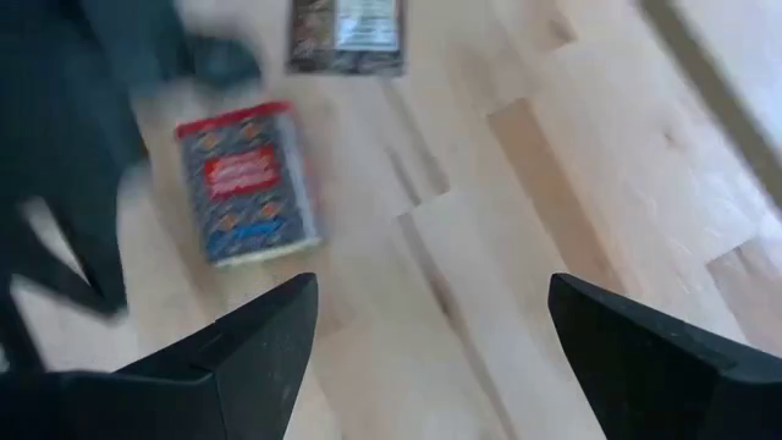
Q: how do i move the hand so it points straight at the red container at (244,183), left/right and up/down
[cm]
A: Go 9.3 cm to the left and 0.1 cm up.
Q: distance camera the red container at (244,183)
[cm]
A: Around 21.1 cm.
